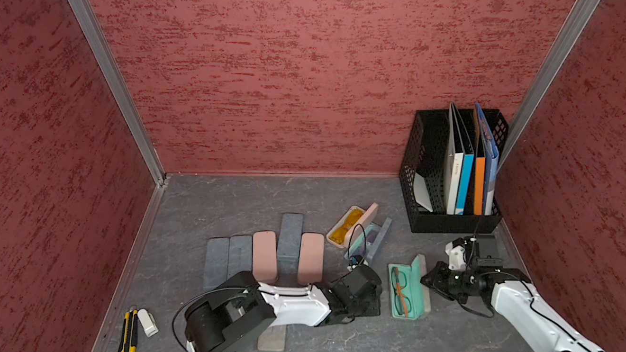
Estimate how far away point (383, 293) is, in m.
0.95
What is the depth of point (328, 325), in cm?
67.6
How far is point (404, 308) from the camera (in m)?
0.91
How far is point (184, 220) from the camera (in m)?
1.11
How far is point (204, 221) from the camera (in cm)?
110.5
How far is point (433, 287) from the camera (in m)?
0.78
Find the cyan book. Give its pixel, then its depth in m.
(465, 193), 0.968 m
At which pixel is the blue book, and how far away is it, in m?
(491, 163), 0.867 m
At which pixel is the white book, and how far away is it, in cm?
(453, 166), 90.1 cm
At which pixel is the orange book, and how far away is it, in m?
(479, 166), 0.887 m
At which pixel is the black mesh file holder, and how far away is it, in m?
(422, 176), 1.218 m
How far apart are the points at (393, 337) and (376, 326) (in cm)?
4.7
